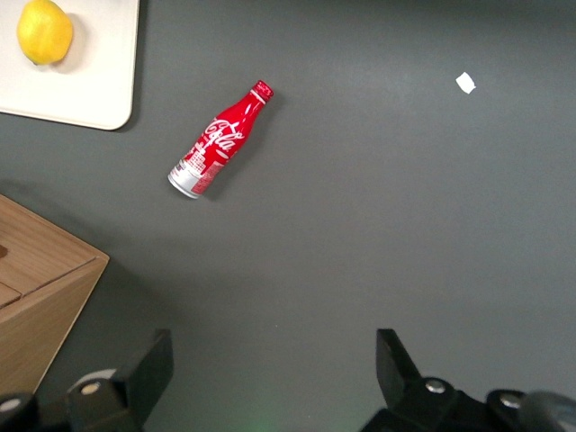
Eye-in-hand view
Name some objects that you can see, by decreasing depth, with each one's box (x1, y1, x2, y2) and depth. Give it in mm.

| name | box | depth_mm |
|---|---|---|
| small white paper piece | [455, 72, 476, 94] | 503 |
| white tray | [0, 0, 140, 130] | 497 |
| red coca-cola bottle | [168, 81, 274, 199] | 465 |
| yellow lemon | [17, 0, 73, 65] | 441 |
| wooden box | [0, 195, 109, 395] | 431 |

